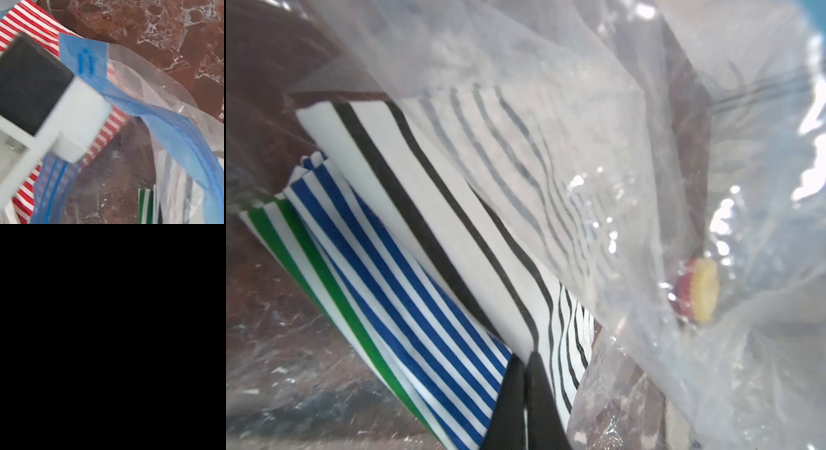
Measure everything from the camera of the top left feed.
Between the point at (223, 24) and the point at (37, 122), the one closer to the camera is the point at (37, 122).
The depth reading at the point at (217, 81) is thirty-three centimetres.
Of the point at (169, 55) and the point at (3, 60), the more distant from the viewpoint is the point at (169, 55).
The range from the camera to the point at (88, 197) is thirty-three centimetres.
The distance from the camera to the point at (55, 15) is forty-seven centimetres.
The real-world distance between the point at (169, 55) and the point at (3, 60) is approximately twenty-six centimetres.
